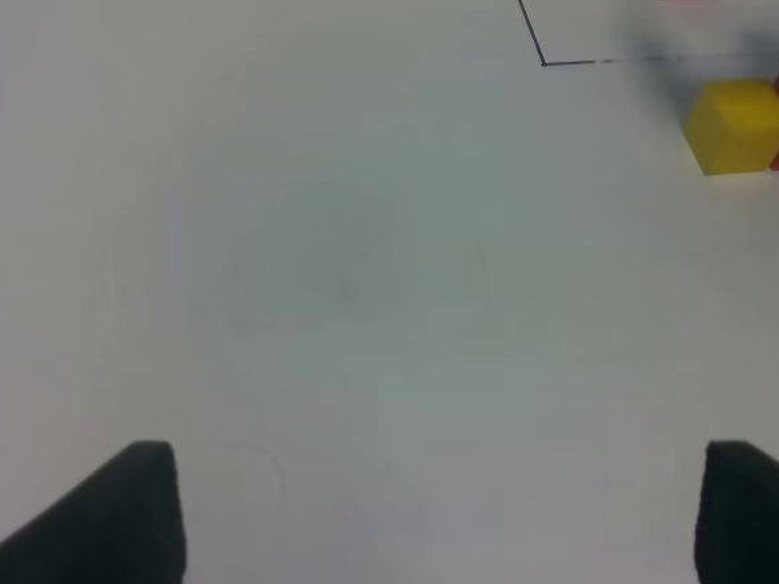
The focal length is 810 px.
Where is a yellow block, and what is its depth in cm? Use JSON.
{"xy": [739, 123], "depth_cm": 46.0}
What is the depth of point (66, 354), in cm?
38.1
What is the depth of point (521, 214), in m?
0.457
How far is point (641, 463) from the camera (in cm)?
37.0
